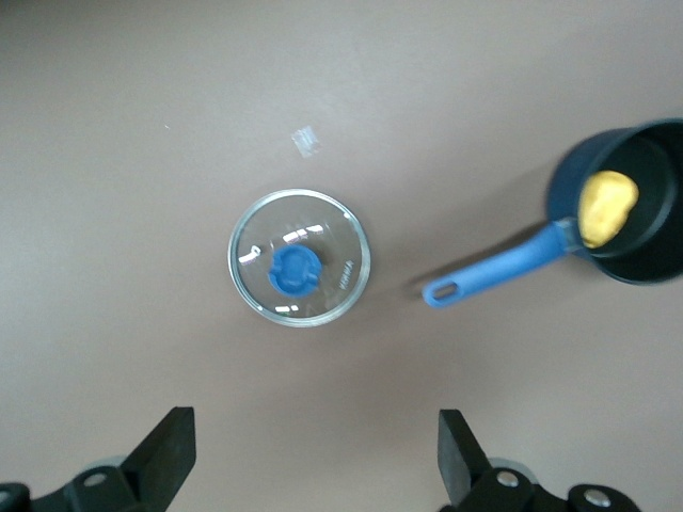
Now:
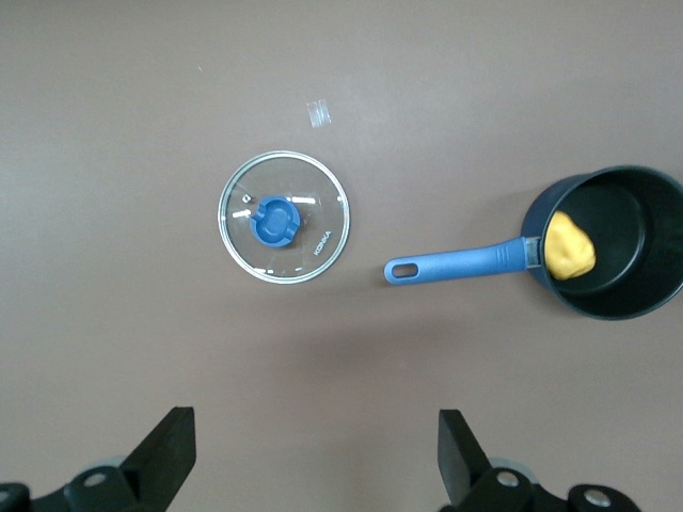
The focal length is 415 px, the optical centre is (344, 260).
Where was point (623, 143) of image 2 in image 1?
[634, 89]
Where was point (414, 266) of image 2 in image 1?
[454, 284]
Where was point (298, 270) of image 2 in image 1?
[327, 306]
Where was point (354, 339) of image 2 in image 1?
[401, 358]
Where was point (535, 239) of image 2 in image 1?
[569, 221]
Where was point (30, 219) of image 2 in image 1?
[37, 326]
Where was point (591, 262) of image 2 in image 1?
[626, 222]
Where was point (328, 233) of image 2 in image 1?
[349, 263]
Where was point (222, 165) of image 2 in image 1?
[219, 222]
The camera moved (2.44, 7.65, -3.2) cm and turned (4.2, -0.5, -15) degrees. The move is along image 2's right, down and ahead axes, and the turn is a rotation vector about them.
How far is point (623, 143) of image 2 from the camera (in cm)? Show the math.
Same point in image 1: (634, 89)
Lens distortion: small
With the camera's turn undone = (634, 89) rotated by (-4.2, 0.5, 15) degrees = (664, 202)
Shift in y = 202 − 143 = 59 px
Pixels from centre = 202 − 260 = -58 px
Depth = (focal length × move down − pixels from centre × move ahead) ÷ shift = (415 × 7.65 − (-58) × (-3.2)) ÷ 59 = (3174.75 − 185.6) ÷ 59 = 2989.15 ÷ 59 = 50.7 cm
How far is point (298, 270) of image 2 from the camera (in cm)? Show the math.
Same point in image 1: (327, 306)
Lens distortion: small
With the camera's turn undone = (327, 306) rotated by (-4.2, 0.5, 15) degrees = (315, 331)
Shift in y = 331 − 270 = 61 px
Pixels from centre = 331 − 260 = 71 px
Depth = (focal length × move down − pixels from centre × move ahead) ÷ shift = (415 × 7.65 − 71 × (-3.2)) ÷ 61 = (3174.75 − (-227.2)) ÷ 61 = 3401.95 ÷ 61 = 55.8 cm
